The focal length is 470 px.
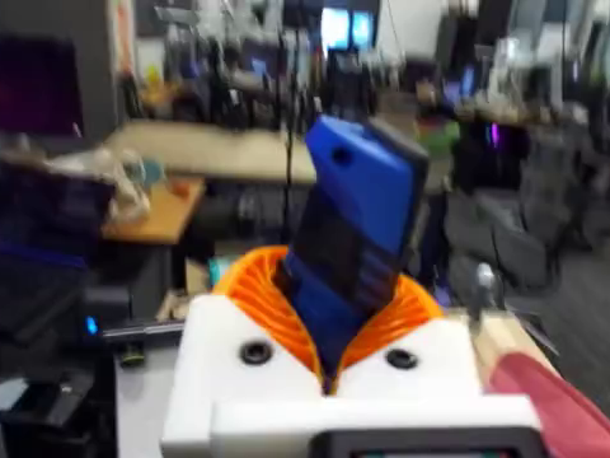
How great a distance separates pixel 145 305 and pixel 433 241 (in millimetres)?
1211

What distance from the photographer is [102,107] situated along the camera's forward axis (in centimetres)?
253.8

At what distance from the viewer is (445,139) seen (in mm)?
1992

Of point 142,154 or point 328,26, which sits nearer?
point 142,154

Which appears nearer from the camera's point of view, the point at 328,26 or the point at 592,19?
the point at 592,19

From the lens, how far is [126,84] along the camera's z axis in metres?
2.78

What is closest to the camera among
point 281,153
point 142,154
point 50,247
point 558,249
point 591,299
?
point 50,247

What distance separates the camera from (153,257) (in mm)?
1400

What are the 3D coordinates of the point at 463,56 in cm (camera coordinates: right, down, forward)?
(179.5, -195.8, 521.3)

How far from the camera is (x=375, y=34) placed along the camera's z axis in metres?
5.45

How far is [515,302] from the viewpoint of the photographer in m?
2.30

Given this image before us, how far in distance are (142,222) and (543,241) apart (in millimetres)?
1478

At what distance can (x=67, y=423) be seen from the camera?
0.40m

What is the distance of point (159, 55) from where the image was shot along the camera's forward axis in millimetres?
4231

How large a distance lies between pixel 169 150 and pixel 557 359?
1.97 m

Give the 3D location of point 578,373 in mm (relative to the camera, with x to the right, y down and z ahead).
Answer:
(1160, 612, 1957)

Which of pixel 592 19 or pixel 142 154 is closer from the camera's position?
pixel 142 154

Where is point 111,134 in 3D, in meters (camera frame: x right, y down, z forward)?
(-1.069, -0.524, 2.571)

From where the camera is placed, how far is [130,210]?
4.551ft

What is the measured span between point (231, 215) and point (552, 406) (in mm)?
1714

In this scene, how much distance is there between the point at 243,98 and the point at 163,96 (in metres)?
1.00

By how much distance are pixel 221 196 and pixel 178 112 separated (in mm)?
1598

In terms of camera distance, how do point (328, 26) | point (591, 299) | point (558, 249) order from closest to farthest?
point (558, 249)
point (591, 299)
point (328, 26)
